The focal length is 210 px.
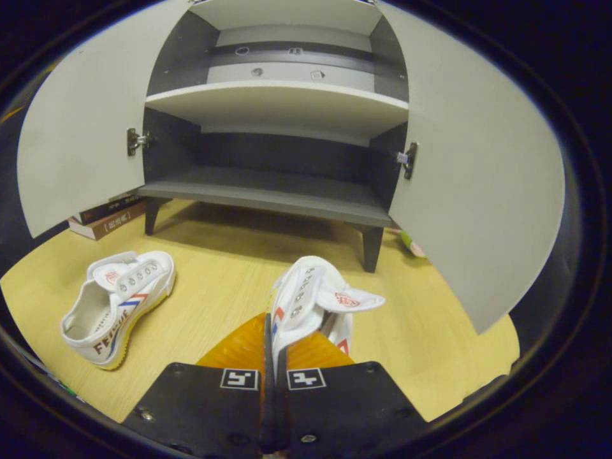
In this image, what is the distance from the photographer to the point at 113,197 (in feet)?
0.74

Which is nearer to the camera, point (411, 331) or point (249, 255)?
point (411, 331)

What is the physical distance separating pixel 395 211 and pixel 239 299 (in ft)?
0.90

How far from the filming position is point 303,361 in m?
0.08

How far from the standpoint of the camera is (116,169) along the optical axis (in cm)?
21.9

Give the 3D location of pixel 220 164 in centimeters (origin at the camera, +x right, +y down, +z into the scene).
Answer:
(-24.3, -22.1, 53.4)

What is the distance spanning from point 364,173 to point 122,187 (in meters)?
0.57

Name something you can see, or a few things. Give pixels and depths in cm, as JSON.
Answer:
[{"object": "cabinet", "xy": [276, 102], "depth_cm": 29.5}, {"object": "wooden floor", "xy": [218, 280], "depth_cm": 28.3}]

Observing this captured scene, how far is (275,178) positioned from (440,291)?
45.5cm

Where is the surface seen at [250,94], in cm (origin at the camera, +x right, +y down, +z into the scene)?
(-7.6, -25.1, 25.4)

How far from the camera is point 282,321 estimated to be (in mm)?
119

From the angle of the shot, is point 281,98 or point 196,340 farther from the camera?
point 281,98

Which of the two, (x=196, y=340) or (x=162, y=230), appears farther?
(x=162, y=230)

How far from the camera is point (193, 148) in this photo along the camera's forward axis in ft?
1.53

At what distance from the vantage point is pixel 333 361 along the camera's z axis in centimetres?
8.3

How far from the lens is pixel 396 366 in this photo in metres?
0.19

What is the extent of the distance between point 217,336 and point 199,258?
0.17 metres

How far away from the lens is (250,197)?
0.29 metres
